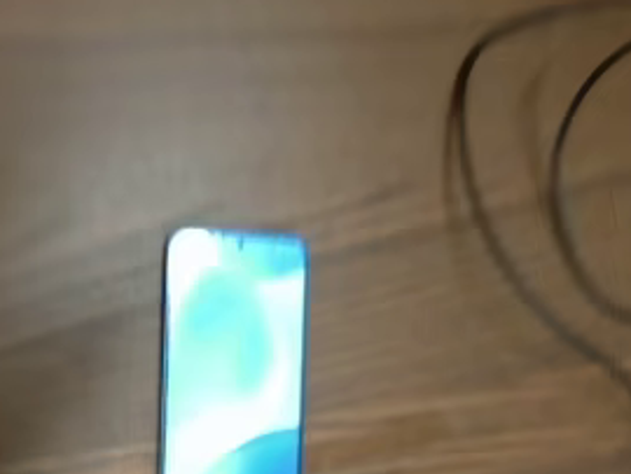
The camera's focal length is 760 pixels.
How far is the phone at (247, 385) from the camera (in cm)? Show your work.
True size ≈ 7.5 cm
Endpoints: (161, 384), (301, 387)
Size in the image = sqrt((301 - 161)^2 + (387 - 384)^2) = 140 px
Depth = focal length * true size / size in the image = 760 * 7.5 / 140 = 40.7 cm
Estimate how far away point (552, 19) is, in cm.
45.5
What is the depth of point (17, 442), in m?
0.38
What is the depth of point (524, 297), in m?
0.45
